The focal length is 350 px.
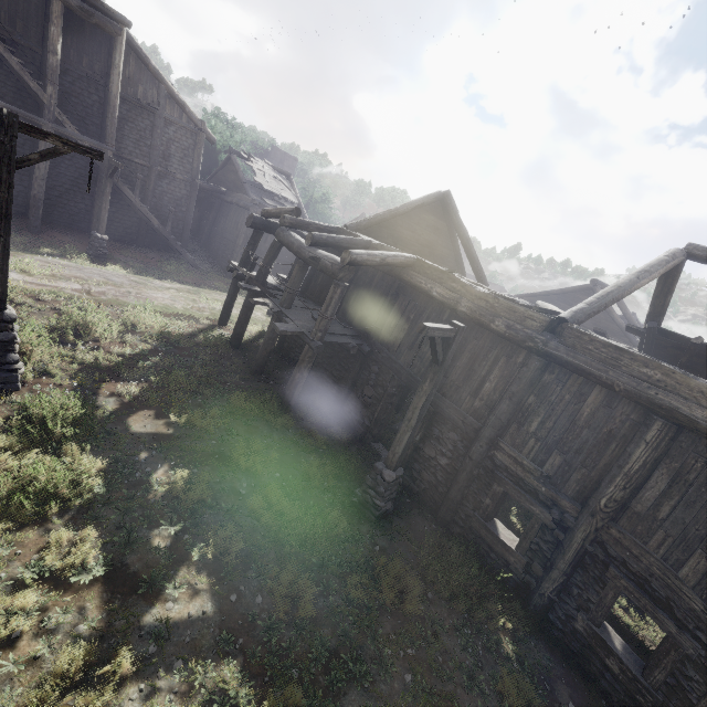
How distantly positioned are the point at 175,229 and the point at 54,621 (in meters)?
23.6

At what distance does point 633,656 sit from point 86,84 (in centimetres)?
2886

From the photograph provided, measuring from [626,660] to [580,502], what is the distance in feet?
8.31

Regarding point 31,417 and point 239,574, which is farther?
point 31,417

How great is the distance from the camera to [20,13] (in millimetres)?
15594

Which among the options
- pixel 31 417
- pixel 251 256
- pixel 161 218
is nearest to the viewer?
pixel 31 417

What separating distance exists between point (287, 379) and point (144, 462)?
631 centimetres

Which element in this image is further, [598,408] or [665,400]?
[598,408]

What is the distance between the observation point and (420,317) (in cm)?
1032

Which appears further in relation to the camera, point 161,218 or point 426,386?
point 161,218

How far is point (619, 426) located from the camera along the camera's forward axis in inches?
259

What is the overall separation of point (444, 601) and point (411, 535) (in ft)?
4.99

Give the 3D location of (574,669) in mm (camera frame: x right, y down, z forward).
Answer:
(4033, 5764, 6438)

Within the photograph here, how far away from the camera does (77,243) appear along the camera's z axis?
60.7 ft

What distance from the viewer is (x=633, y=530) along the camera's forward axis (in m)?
6.23

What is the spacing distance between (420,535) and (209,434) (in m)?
5.63

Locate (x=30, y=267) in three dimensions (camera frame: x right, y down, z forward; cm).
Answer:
(-1155, -306, 1263)

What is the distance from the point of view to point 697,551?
5625mm

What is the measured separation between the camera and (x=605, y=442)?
22.0ft

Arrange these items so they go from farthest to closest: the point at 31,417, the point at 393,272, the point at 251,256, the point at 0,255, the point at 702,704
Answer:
1. the point at 251,256
2. the point at 393,272
3. the point at 31,417
4. the point at 0,255
5. the point at 702,704

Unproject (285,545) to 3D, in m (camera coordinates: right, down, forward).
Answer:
(-1.23, 3.48, 6.41)

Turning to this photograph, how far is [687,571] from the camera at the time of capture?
567 cm

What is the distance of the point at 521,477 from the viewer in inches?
302
